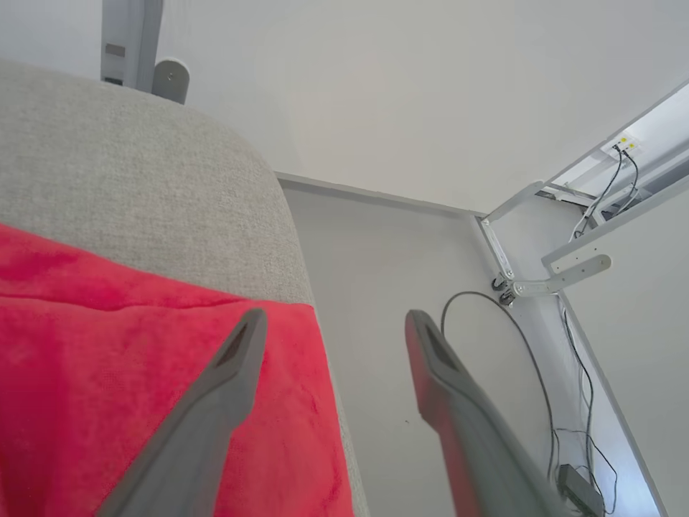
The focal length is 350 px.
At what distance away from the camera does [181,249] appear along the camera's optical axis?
23.1cm

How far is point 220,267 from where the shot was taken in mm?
238

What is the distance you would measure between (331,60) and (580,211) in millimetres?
1424

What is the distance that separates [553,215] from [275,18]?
127.0cm

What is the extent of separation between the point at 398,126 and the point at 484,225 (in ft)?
1.64

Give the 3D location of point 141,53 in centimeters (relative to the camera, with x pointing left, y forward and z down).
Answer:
(24.9, 41.6, -25.2)

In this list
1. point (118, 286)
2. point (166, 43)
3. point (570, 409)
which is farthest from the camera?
point (570, 409)

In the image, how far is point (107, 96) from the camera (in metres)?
0.26

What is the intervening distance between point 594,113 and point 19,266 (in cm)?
103.7

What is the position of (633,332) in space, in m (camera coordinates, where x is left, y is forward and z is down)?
(-0.667, 0.821, 0.170)

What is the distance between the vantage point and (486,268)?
98.2cm

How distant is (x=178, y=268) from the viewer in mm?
222

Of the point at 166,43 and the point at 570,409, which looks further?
the point at 570,409

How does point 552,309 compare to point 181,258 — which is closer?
point 181,258

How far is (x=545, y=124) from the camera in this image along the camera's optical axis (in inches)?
31.59

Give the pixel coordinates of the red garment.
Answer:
[52,381]

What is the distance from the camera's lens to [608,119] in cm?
84.6

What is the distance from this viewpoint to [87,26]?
0.33 meters
